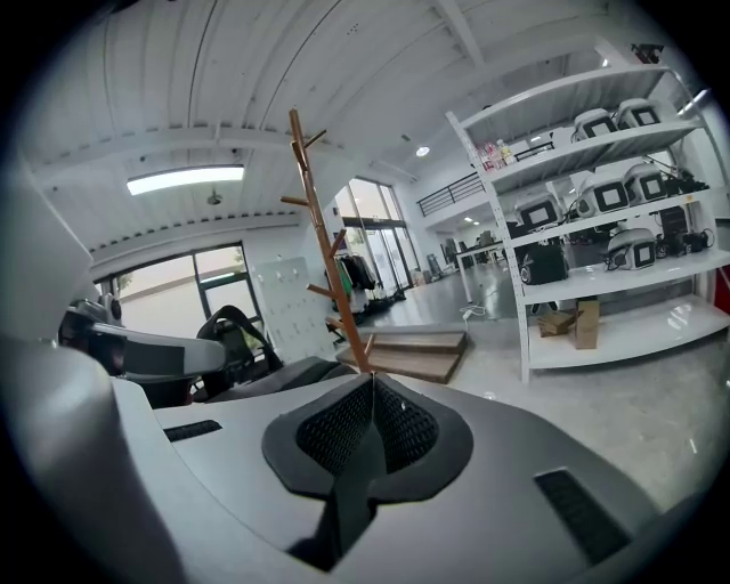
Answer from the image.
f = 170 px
What distance separates the surface at (381, 307) from the camera?
(A) 2.11 m (B) 7.78 m (C) 4.05 m
Answer: C
How far away from the viewer does the surface at (486, 170) sit?
(A) 0.39 m (B) 0.10 m (C) 0.19 m (D) 0.79 m
Answer: D
At what distance from the camera does the surface at (429, 200) appear?
(A) 3.96 m (B) 11.18 m (C) 18.79 m (D) 6.66 m
Answer: D
How far from the camera would you say the surface at (526, 284) is?
(A) 1.01 m (B) 0.57 m
Answer: A
What distance is the surface at (218, 221) from the camera at?
(A) 1.32 m (B) 2.22 m
Answer: B
How much distance separates the camera from the surface at (353, 197)?
(A) 4.98 m (B) 2.41 m (C) 10.28 m
Answer: A
The surface at (391, 260) is how far from the camera?
(A) 3.94 m (B) 5.71 m
Answer: B
